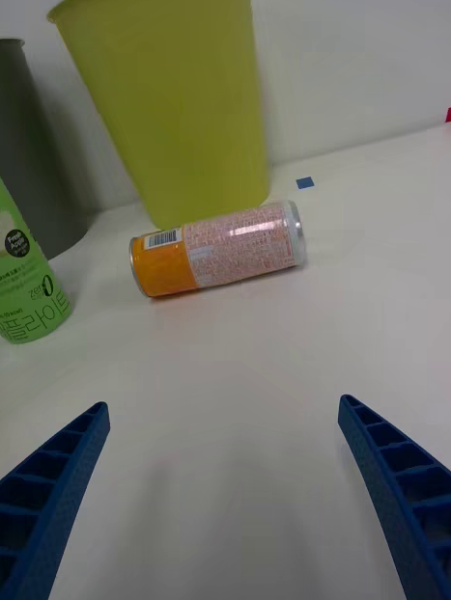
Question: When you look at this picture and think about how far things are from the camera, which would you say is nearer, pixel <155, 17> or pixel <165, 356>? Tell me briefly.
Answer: Pixel <165, 356>.

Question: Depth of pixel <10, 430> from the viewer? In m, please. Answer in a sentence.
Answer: I'd estimate 0.233 m.

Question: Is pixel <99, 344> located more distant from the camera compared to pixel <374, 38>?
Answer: Nope

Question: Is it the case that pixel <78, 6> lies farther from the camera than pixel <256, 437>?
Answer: Yep

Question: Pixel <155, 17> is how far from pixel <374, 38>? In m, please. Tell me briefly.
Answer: Roughly 0.306 m.

